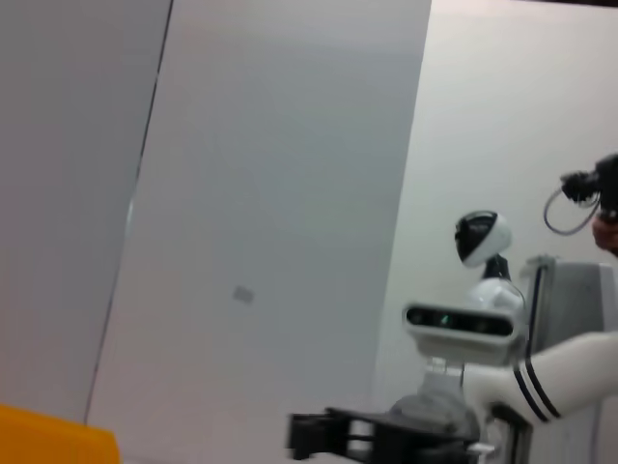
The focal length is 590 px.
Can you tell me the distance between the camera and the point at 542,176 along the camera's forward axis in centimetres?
290.4

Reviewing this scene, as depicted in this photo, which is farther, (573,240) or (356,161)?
(573,240)

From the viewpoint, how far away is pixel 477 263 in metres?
2.089

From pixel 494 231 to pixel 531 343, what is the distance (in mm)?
398

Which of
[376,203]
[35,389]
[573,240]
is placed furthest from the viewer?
[573,240]

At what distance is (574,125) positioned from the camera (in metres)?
2.932

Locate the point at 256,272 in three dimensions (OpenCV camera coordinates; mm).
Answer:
(-68, 55, 861)

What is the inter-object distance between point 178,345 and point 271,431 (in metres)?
0.183

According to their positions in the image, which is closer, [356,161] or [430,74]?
[356,161]

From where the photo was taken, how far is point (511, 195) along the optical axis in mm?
2897

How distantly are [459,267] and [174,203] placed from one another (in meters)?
2.188

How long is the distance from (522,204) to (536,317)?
41.42 inches

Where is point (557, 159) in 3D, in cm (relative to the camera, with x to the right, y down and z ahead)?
(125.0, -36.6, 291.2)

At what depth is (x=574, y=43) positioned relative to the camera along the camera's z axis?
300.2 centimetres

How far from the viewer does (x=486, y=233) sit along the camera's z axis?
82.13 inches

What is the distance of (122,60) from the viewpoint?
81.1cm

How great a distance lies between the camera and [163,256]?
879 mm

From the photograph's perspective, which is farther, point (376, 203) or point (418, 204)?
point (418, 204)

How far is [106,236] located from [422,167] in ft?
7.562

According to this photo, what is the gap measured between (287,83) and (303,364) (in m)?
0.415

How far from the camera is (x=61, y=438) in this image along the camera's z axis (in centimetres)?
55.8

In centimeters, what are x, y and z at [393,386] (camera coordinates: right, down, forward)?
(39.9, 66.7, 259.7)

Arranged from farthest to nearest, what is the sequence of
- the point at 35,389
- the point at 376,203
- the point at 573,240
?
1. the point at 573,240
2. the point at 376,203
3. the point at 35,389
